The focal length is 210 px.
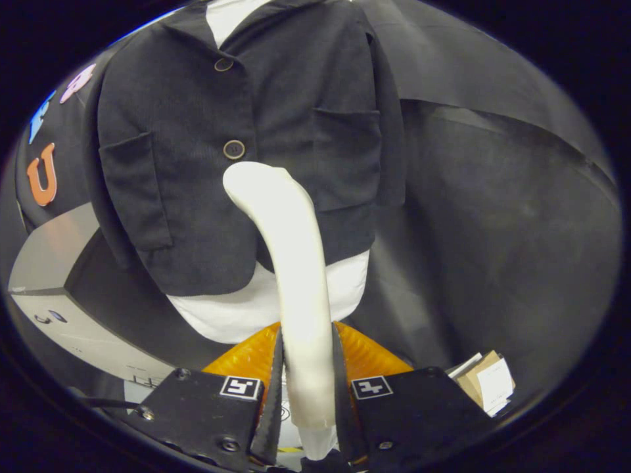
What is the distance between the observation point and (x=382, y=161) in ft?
0.872

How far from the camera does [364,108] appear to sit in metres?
0.203

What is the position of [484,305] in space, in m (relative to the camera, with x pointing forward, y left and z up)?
(0.421, -0.484, -0.220)

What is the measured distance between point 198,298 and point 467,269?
2.016 feet

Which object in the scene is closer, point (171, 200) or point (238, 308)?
point (171, 200)

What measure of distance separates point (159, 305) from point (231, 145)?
387 millimetres

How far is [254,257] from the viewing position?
0.802 feet

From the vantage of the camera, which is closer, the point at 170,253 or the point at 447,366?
the point at 170,253

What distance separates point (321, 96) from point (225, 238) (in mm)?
213

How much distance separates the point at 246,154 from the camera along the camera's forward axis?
0.189 m

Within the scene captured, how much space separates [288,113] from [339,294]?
1.021 feet

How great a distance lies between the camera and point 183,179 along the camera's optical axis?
0.586 feet

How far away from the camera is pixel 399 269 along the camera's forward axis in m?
0.728

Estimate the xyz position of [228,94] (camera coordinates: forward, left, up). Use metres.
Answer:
(0.148, 0.085, 0.162)

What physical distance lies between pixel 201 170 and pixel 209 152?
0.075ft

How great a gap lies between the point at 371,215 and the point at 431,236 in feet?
1.177

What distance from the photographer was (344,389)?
0.063 metres

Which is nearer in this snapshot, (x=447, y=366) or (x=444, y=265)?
(x=444, y=265)

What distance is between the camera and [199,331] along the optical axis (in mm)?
290

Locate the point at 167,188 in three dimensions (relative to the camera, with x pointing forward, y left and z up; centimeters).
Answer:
(17.6, 15.3, 5.8)

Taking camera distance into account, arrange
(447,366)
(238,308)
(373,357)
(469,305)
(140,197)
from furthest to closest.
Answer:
(447,366) → (469,305) → (238,308) → (140,197) → (373,357)

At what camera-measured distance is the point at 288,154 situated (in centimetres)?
20.9

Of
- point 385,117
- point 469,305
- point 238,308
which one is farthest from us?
point 469,305
